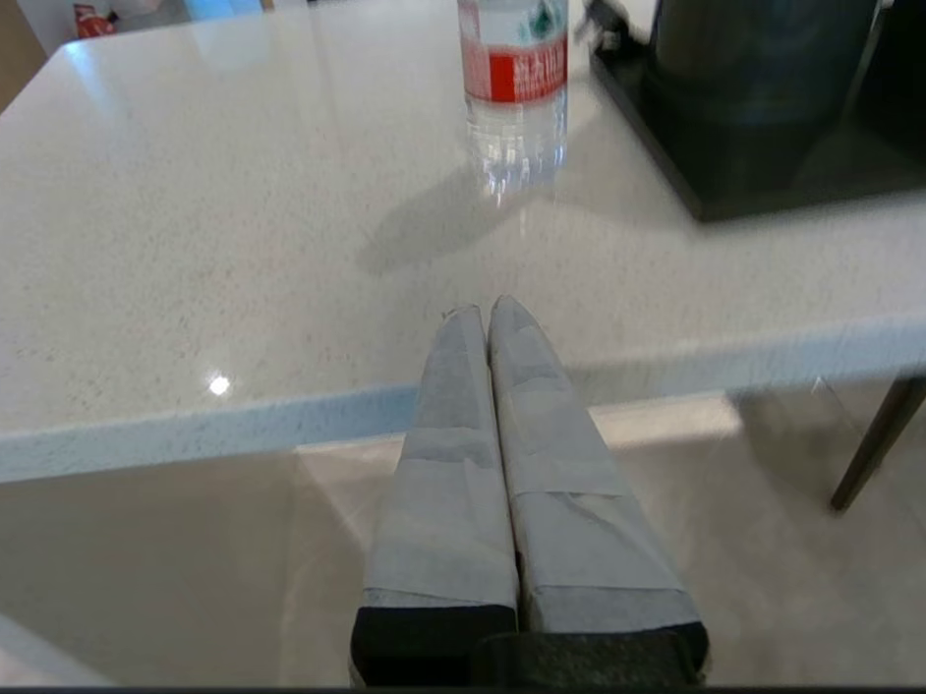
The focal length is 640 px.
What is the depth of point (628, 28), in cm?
51.4
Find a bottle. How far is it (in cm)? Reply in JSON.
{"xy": [528, 129], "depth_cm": 39.5}
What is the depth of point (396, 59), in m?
0.60
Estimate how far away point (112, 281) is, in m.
0.41
